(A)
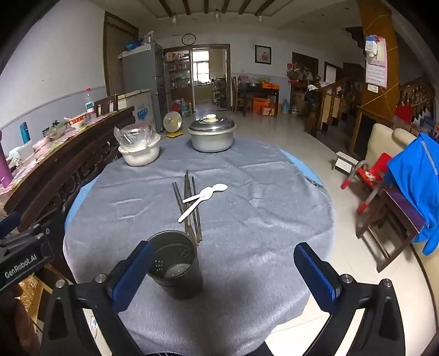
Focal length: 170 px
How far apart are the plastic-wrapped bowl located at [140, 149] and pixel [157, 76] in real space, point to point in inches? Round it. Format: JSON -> {"value_in": 105}
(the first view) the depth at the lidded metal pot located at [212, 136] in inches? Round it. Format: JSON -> {"value_in": 24}
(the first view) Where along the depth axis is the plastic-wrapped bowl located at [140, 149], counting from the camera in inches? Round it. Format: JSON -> {"value_in": 21}
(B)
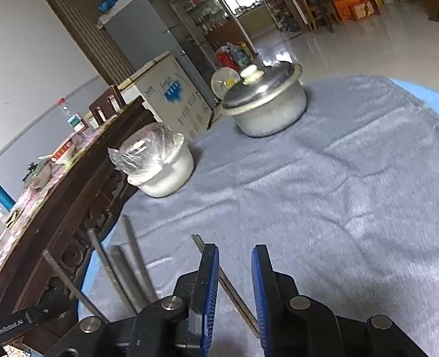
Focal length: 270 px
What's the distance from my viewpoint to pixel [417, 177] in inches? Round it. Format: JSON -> {"value_in": 11}
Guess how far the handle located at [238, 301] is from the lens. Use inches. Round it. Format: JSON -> {"value_in": 12}
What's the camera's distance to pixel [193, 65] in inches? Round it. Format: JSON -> {"value_in": 110}
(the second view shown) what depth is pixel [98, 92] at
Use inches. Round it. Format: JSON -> {"value_in": 90}
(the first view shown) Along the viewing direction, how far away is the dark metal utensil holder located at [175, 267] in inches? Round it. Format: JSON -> {"value_in": 11}
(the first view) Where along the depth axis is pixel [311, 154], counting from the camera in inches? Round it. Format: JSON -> {"value_in": 82}
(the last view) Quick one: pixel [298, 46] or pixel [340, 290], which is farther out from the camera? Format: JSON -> {"value": "pixel [298, 46]"}
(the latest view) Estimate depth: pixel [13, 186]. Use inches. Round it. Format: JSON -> {"value_in": 51}
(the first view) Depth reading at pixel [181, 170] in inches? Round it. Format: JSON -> {"value_in": 22}
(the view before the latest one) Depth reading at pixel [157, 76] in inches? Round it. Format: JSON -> {"value_in": 89}
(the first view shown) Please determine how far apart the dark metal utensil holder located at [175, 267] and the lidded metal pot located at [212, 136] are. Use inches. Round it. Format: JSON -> {"value_in": 19}
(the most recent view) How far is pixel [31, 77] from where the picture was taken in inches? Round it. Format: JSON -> {"value_in": 63}
